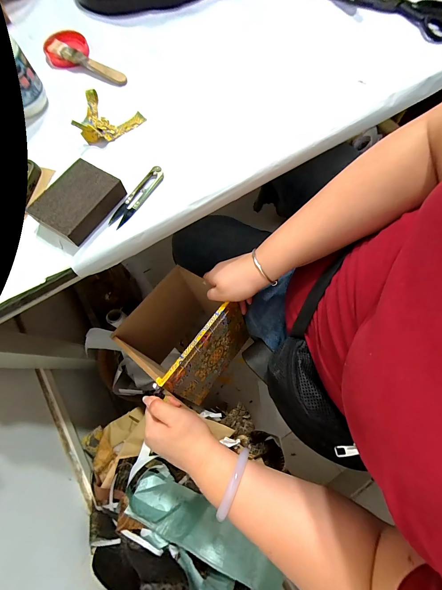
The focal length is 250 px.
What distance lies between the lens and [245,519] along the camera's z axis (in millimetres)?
294

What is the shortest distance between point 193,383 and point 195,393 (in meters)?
0.041

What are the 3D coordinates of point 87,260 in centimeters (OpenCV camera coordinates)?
(-16.7, -4.3, 31.3)

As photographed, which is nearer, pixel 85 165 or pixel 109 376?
pixel 85 165

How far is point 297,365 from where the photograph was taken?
1.139 ft

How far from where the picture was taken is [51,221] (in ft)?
0.964

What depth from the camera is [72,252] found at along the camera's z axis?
0.311 meters

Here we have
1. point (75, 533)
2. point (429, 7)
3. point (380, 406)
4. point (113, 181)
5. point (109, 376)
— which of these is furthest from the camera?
point (109, 376)

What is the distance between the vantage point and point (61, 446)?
51.8 centimetres

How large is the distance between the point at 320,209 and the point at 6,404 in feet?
2.058

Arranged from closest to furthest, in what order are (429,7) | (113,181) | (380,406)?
(380,406)
(113,181)
(429,7)

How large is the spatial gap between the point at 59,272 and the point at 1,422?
1.102 feet

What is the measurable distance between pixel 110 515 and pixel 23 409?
0.271m

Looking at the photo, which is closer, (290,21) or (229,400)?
(290,21)

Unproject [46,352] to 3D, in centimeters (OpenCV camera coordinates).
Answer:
(-37.6, 12.4, 53.8)

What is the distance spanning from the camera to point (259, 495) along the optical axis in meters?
0.299

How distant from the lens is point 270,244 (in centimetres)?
35.3

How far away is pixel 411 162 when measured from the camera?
0.868 feet

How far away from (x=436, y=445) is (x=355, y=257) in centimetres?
22.9

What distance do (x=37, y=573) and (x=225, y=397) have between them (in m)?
0.611

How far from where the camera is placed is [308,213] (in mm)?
320

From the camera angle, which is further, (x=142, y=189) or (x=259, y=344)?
(x=259, y=344)

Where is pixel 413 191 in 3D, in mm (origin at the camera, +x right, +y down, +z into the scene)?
(213, -115, 276)
